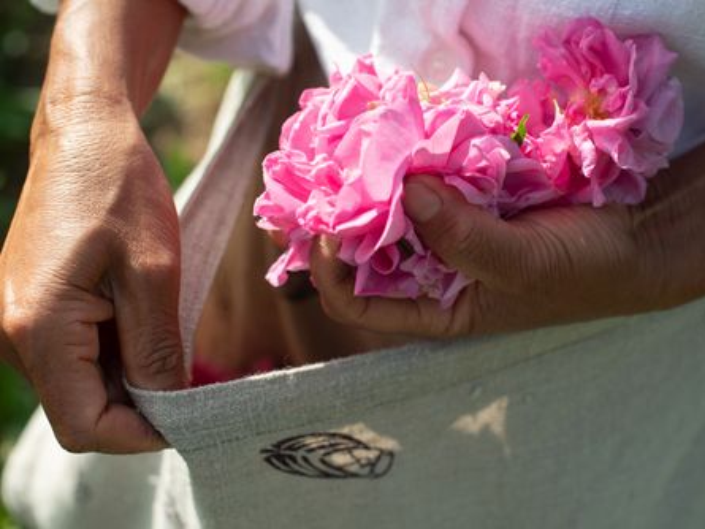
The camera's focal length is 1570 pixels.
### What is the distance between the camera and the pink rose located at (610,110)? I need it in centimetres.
58.2 cm

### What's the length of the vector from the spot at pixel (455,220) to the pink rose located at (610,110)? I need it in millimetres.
81 mm

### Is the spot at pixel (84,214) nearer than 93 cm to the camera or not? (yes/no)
yes

